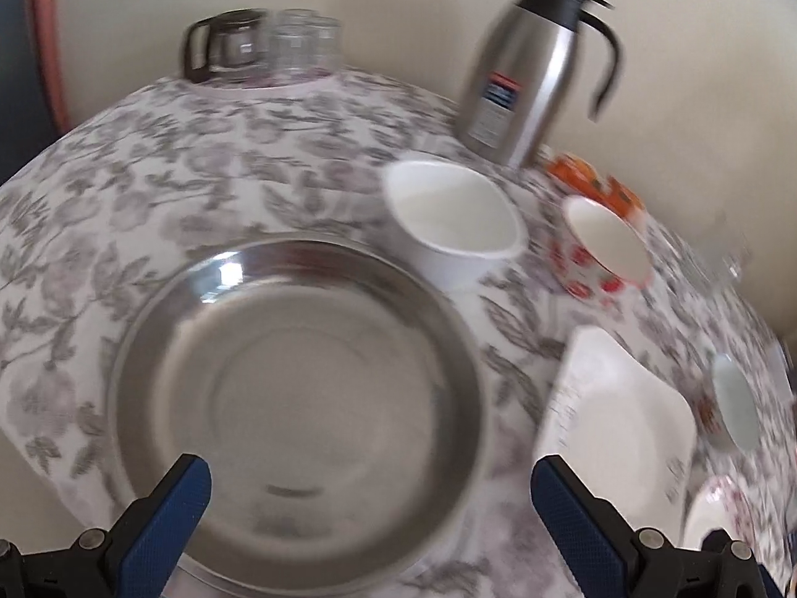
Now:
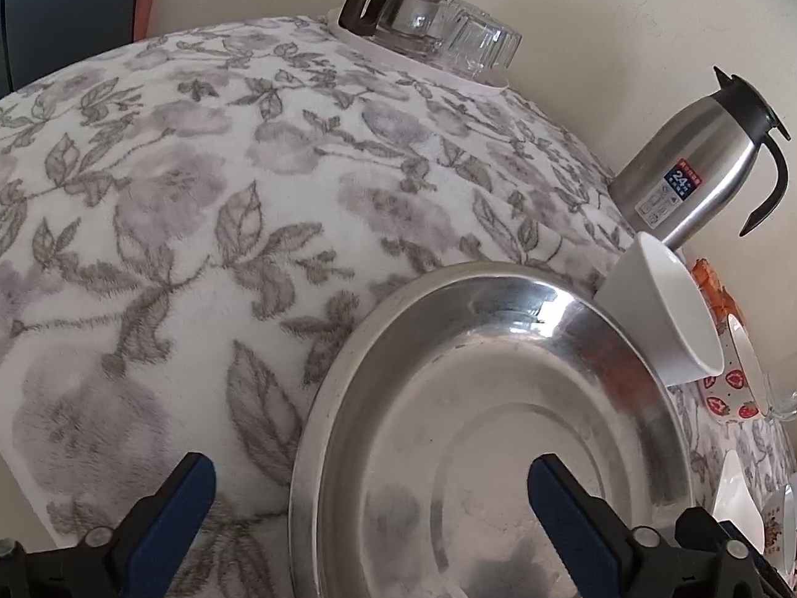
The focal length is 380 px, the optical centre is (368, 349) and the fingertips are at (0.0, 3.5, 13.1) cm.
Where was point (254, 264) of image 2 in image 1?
[112, 293]
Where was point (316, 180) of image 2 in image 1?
[148, 226]
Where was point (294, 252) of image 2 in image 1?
[132, 278]
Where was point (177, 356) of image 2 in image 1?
[77, 352]
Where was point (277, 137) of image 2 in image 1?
[126, 205]
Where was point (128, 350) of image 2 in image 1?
[55, 357]
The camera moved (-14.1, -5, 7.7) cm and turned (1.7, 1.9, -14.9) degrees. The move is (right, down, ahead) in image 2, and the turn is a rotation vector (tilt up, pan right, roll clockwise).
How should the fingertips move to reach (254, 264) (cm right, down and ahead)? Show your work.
Same point in image 1: (112, 293)
Lens distortion: too large to triangulate
Depth ~ 16.6 cm
Right of the camera ~ -5.3 cm
Down from the camera ~ -3.9 cm
Offset = (right, down, depth) - fingertips = (-5.3, -3.9, 16.6) - (0.0, 3.5, 13.1) = (-5.3, -7.4, 3.5) cm
Between the fingers? no
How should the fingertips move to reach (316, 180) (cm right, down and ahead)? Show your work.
Same point in image 1: (148, 226)
Lens distortion: too large to triangulate
Depth ~ 20.4 cm
Right of the camera ~ -3.0 cm
Down from the camera ~ -9.8 cm
Offset = (right, down, depth) - fingertips = (-3.0, -9.8, 20.4) - (0.0, 3.5, 13.1) = (-3.0, -13.3, 7.3) cm
Between the fingers? no
